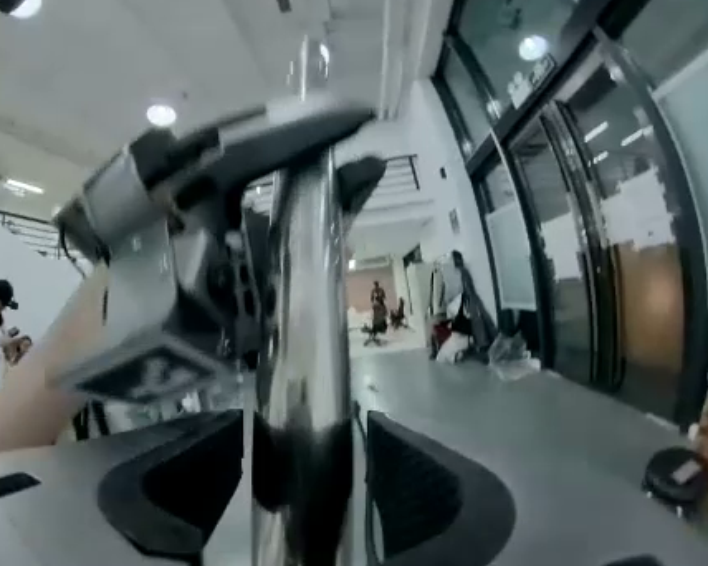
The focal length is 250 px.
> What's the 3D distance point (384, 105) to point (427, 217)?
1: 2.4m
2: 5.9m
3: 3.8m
1
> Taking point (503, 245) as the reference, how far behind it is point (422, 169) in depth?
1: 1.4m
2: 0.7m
1
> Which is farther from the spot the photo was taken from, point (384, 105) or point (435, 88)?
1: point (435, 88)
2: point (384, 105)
2
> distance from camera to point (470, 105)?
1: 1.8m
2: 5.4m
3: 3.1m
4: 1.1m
3
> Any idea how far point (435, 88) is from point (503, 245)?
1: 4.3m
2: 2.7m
2
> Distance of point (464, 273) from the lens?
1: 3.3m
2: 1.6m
1
